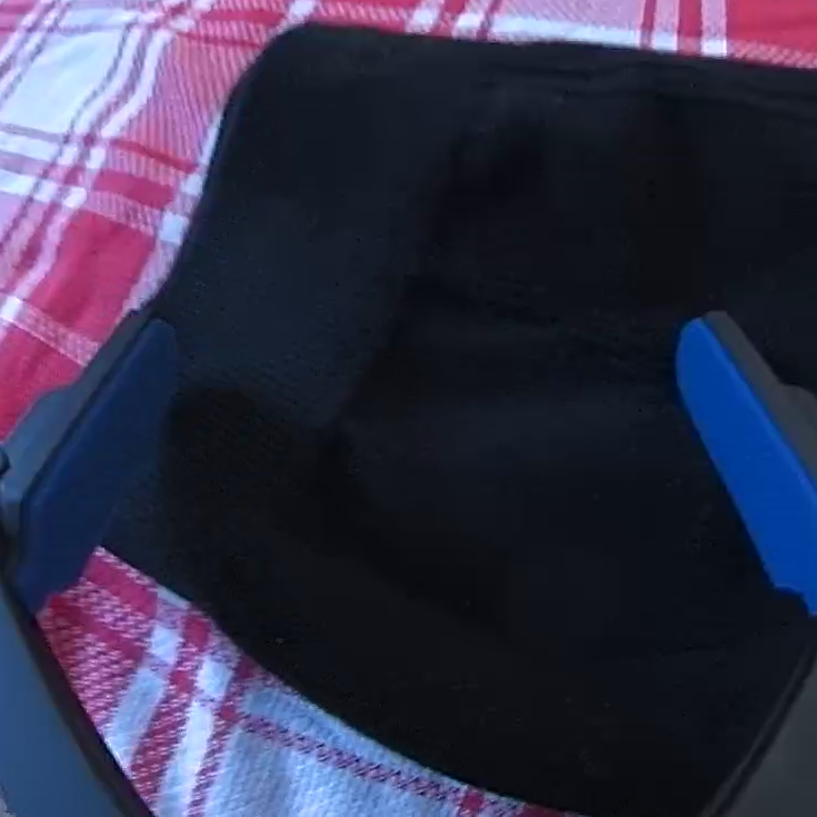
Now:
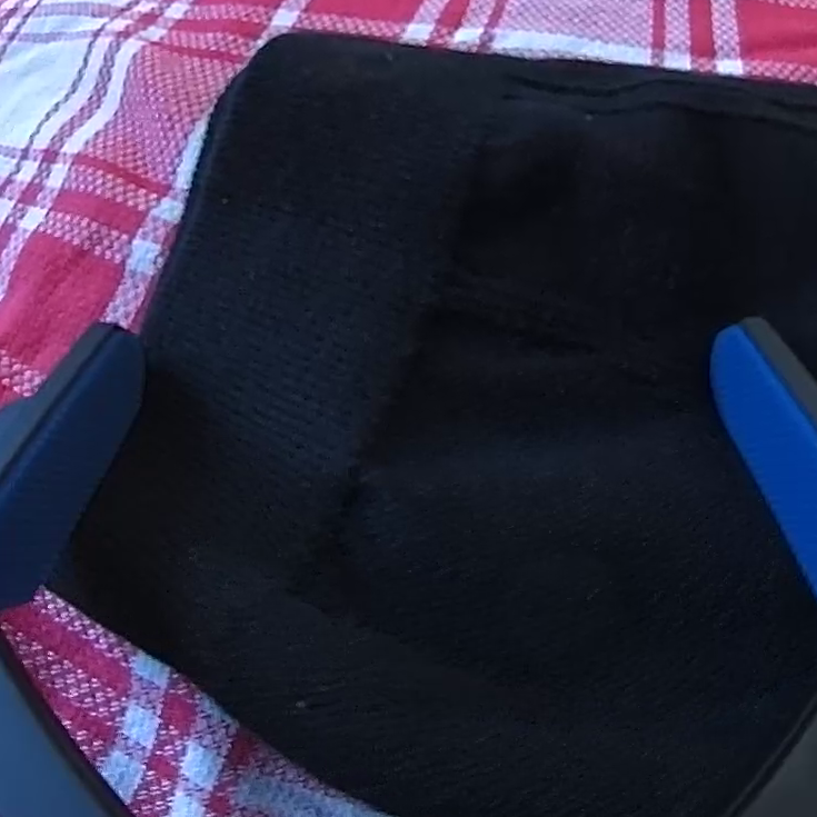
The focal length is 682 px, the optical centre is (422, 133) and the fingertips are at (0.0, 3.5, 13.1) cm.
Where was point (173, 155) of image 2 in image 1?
[200, 135]
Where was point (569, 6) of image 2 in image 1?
out of view
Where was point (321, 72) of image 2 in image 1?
[320, 69]
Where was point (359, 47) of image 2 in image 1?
[359, 40]
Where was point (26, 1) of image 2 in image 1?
out of view
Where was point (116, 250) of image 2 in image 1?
[149, 224]
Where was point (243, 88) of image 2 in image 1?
[254, 81]
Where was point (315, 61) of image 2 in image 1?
[314, 58]
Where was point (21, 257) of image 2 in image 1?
[66, 232]
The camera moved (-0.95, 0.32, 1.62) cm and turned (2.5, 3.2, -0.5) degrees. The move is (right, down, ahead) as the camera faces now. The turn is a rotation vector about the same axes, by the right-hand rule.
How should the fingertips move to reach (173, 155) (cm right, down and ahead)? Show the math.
Same point in image 1: (200, 135)
Lens distortion: too large to triangulate
Depth ≈ 16.2 cm
Right of the camera ≈ -6.2 cm
Down from the camera ≈ 0.5 cm
Offset = (right, down, depth) - fingertips = (-6.2, 0.5, 16.2) - (0.0, 3.5, 13.1) = (-6.2, -3.0, 3.1) cm
Is that point where the fingertips would close? no
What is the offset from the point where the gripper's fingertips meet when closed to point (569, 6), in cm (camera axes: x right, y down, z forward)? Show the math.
Same point in image 1: out of view, so can't triangulate
Depth ≈ 18.7 cm
Right of the camera = (x - centre x) × depth / focal length = (569 - 422) × 18.7 / 682 = 4.0 cm
Down from the camera = (y - centre y) × depth / focal length = (6 - 133) × 18.7 / 682 = -3.5 cm
Offset = (right, down, depth) - fingertips = (4.0, -3.5, 18.7) - (0.0, 3.5, 13.1) = (4.0, -7.0, 5.6) cm
Is that point where the fingertips would close? no
